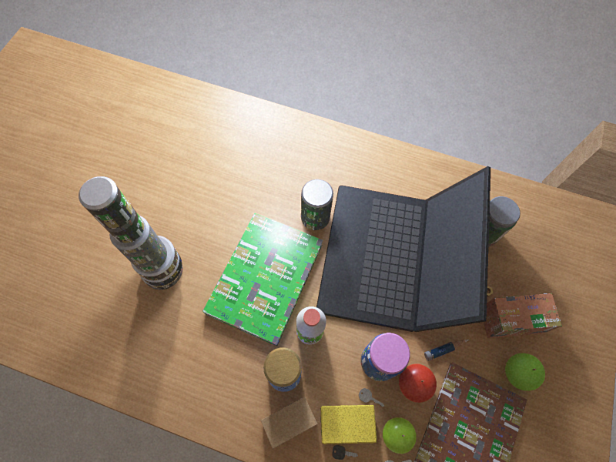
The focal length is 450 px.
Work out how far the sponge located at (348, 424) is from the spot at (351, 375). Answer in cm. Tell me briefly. Best guess: 9.6 cm.
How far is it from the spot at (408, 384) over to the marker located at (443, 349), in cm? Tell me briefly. Approximately 11.5 cm.
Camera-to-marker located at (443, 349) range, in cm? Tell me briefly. It's about 89.5 cm away.
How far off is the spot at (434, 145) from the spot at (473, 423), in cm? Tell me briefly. approx 152.1 cm
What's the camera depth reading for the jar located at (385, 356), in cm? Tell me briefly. Around 78.7 cm.
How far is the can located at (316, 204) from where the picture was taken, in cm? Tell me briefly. It's about 90.1 cm away.
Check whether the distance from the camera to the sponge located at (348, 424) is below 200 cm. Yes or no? Yes.
